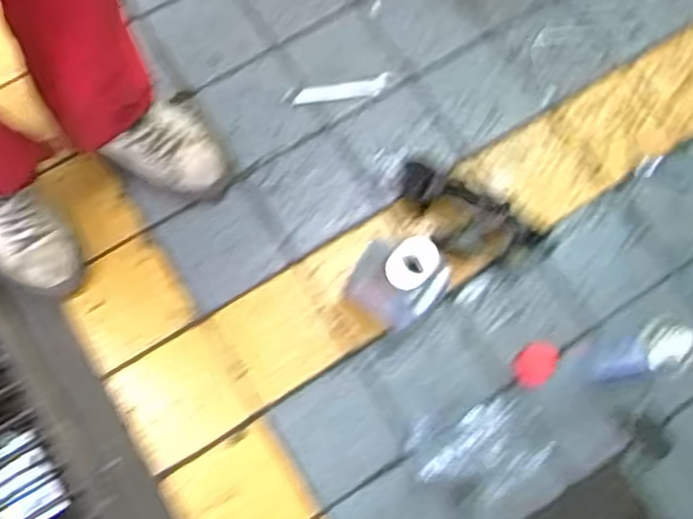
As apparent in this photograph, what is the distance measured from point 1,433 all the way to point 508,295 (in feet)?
2.42

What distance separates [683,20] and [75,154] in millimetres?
1039

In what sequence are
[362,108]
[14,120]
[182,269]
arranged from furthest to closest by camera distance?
[362,108] → [182,269] → [14,120]

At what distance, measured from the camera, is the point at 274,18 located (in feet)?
3.58

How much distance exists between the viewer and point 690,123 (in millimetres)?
1117

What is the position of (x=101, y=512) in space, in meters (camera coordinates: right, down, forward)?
(-0.331, 0.342, 0.916)

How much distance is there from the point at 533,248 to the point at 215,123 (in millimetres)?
502

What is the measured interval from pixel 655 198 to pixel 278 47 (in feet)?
2.05

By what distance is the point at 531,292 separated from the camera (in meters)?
1.02

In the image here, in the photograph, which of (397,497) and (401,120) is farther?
(401,120)

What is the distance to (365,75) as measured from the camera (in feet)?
3.50

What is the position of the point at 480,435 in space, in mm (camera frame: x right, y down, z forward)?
(177, 234, 929)

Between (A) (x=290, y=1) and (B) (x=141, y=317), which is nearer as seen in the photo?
(B) (x=141, y=317)

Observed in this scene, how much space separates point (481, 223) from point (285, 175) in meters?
0.30

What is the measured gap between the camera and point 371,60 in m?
1.07

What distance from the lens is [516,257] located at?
1.00 metres

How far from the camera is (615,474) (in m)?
0.96

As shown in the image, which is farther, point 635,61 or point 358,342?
point 635,61

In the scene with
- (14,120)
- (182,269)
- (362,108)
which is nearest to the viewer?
(14,120)

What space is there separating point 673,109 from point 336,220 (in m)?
0.55

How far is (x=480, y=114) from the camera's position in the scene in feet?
3.56

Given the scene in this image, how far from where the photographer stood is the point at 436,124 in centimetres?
107.5

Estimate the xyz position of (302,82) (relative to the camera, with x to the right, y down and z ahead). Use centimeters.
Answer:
(-6.7, -27.0, 105.2)
